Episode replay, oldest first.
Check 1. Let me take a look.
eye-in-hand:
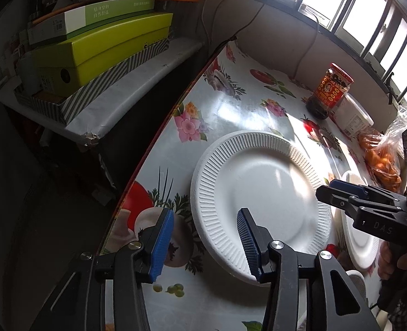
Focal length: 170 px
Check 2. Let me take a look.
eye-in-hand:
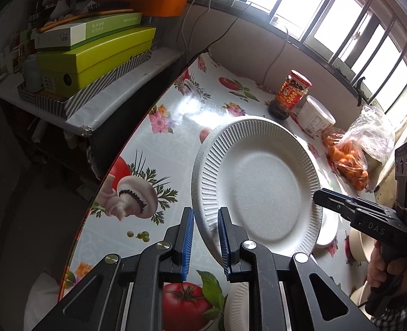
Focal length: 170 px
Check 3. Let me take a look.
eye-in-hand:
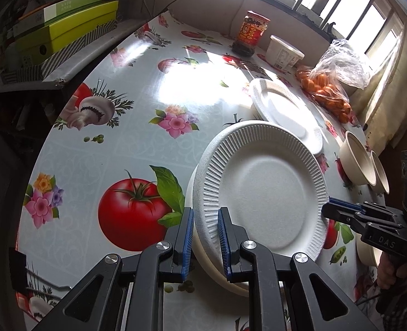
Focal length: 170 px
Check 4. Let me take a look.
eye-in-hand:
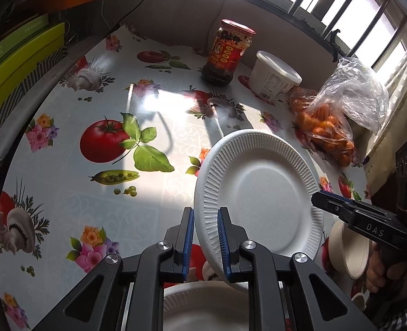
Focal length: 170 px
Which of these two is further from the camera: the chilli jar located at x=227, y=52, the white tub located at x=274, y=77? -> The white tub
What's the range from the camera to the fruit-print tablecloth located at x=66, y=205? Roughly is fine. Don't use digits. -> Fourteen centimetres
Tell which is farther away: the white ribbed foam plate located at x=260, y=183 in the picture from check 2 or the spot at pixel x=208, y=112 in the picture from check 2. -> The spot at pixel x=208, y=112 in the picture from check 2
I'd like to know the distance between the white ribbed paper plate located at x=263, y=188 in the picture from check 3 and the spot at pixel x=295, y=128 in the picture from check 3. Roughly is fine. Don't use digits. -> Eighteen centimetres
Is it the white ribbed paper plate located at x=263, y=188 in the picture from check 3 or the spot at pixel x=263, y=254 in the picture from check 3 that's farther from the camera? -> The white ribbed paper plate located at x=263, y=188 in the picture from check 3
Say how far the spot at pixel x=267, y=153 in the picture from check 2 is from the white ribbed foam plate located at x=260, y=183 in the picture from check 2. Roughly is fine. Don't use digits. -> Four centimetres
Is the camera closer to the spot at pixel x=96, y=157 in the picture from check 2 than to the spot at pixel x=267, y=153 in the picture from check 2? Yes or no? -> No
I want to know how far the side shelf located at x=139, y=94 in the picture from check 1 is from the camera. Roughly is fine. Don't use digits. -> Twenty-four centimetres
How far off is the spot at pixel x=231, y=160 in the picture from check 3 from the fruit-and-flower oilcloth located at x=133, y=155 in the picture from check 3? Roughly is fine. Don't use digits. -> Ten centimetres
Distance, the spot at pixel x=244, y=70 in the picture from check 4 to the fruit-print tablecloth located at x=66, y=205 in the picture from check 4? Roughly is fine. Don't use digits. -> Forty-nine centimetres
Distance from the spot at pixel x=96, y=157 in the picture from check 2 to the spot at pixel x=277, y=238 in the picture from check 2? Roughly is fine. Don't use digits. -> Thirty-seven centimetres
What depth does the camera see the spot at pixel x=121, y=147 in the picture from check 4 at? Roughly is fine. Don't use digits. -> Nineteen centimetres
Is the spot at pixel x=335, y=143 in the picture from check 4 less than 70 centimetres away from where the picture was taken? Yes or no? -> Yes
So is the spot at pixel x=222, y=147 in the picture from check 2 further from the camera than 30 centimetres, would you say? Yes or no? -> No
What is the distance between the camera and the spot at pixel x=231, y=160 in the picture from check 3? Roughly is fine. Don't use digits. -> Sixteen centimetres
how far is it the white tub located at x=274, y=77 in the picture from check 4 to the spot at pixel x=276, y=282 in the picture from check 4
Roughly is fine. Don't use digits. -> Thirty-six centimetres
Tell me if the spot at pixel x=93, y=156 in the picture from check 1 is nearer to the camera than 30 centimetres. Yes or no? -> No
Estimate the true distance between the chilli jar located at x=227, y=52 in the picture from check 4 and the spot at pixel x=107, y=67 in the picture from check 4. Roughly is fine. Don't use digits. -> Twenty-three centimetres
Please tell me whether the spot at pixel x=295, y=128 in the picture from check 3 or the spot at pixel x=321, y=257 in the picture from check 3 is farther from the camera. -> The spot at pixel x=295, y=128 in the picture from check 3
